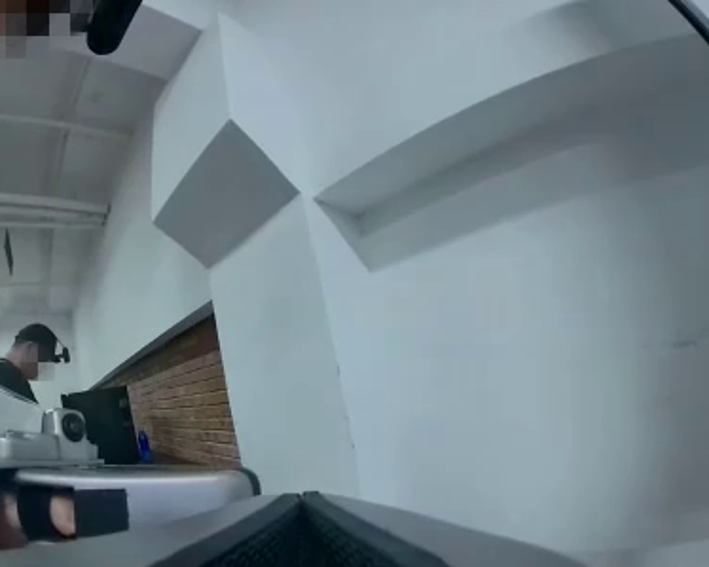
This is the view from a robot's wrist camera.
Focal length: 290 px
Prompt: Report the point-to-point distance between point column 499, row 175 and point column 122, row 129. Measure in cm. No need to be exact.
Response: 232 centimeters

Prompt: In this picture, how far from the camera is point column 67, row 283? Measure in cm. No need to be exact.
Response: Approximately 275 centimeters.

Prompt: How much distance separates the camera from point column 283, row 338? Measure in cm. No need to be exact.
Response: 57 centimeters or so.

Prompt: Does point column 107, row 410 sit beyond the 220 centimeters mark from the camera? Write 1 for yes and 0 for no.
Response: 0

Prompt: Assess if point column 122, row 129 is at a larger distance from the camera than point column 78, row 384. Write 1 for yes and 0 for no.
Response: 0

